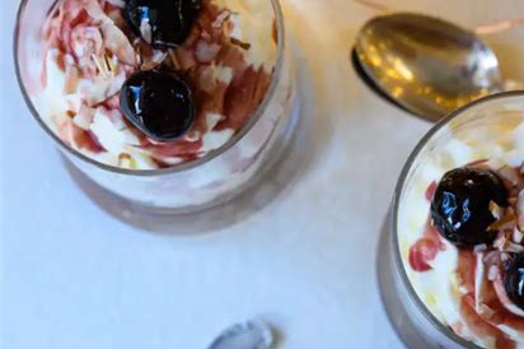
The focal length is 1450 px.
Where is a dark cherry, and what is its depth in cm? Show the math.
Pixel: (467, 205)
Edge pixels: (454, 243), (478, 168)
Apparent size = sqrt((478 - 454)**2 + (243 - 168)**2) = 79 px
Real size ~ 2.0 cm
Depth = focal length * real size / apparent size = 1450 * 2.0 / 79 = 36.7 cm
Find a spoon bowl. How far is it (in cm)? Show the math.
Pixel: (426, 63)
Edge pixels: (356, 42), (501, 84)
Apparent size = sqrt((501 - 356)**2 + (84 - 42)**2) = 151 px
Real size ~ 4.4 cm
Depth = focal length * real size / apparent size = 1450 * 4.4 / 151 = 42.3 cm
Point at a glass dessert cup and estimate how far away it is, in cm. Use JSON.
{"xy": [220, 164], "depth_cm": 39.3}
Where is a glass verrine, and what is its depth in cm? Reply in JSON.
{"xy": [218, 144], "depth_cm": 38.6}
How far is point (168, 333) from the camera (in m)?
0.42
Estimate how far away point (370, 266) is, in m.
0.42
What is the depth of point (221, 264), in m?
0.42
